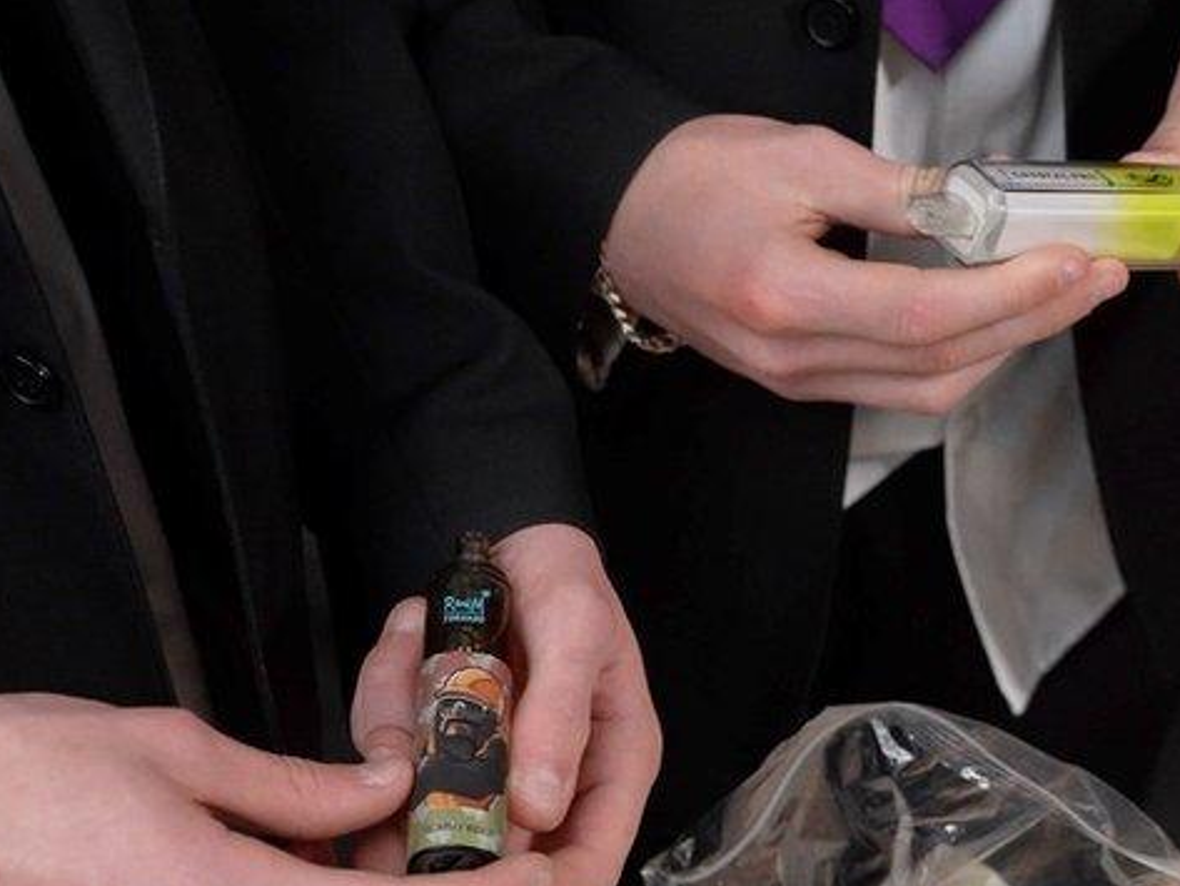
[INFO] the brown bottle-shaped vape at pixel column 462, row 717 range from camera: 767mm
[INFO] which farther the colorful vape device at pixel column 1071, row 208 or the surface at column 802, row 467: the surface at column 802, row 467
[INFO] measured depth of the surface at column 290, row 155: 926mm
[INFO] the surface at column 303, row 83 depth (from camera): 921mm
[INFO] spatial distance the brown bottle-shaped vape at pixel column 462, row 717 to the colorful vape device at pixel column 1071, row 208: 228mm
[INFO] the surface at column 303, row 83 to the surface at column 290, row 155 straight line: 22mm
